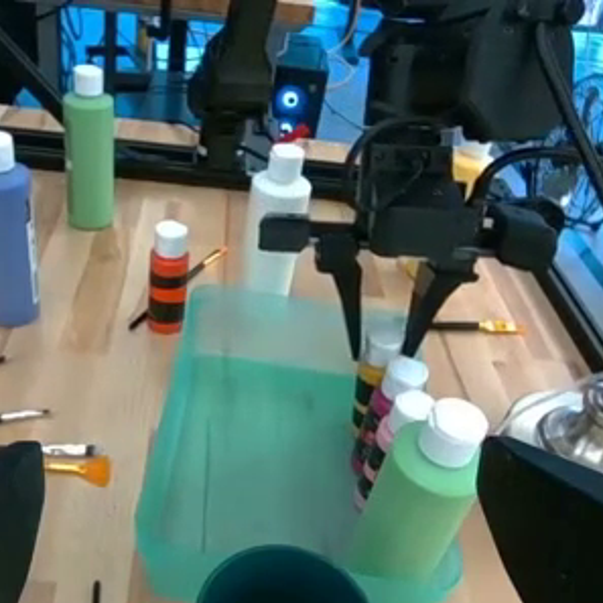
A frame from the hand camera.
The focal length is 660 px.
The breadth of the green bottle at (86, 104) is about 1.9 in.
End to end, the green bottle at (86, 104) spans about 6.4 in.
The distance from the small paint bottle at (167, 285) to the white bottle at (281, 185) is 4.9 in.
